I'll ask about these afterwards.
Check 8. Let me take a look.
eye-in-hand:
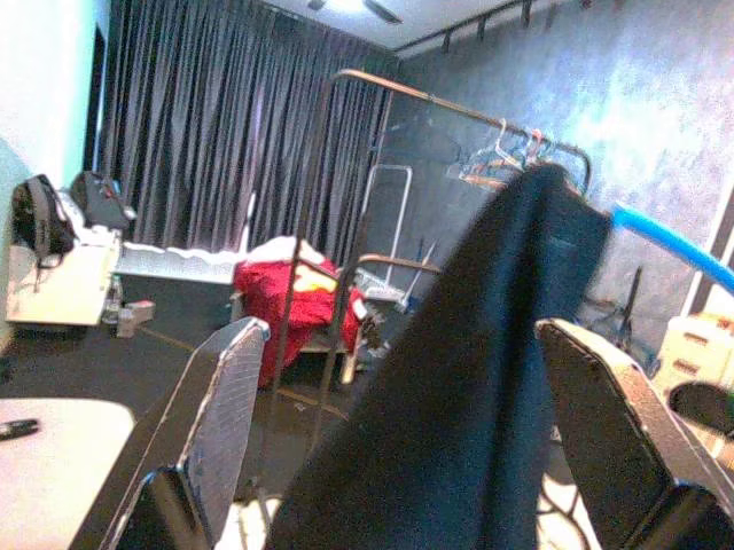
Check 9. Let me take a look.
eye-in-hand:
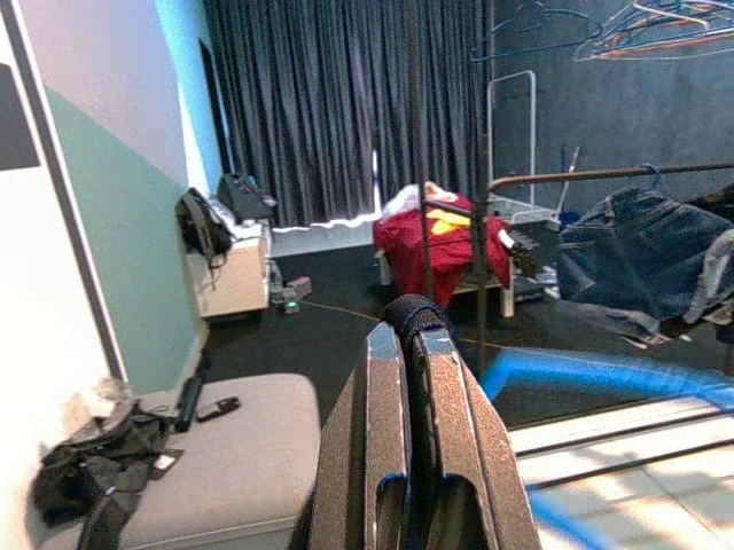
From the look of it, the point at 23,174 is 98.7 cm from the camera.
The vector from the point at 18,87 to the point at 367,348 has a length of 128.5 cm.
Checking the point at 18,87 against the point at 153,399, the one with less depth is the point at 18,87.
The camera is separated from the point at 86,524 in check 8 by 6.4 cm.
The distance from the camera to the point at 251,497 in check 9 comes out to 89.4 cm.
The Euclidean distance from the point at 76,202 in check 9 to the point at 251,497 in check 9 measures 87.2 cm.
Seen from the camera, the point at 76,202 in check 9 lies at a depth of 119.7 cm.
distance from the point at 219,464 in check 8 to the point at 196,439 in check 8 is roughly 1.1 cm
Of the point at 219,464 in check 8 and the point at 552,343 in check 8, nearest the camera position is the point at 219,464 in check 8.
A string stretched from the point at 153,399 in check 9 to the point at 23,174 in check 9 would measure 62.2 cm.
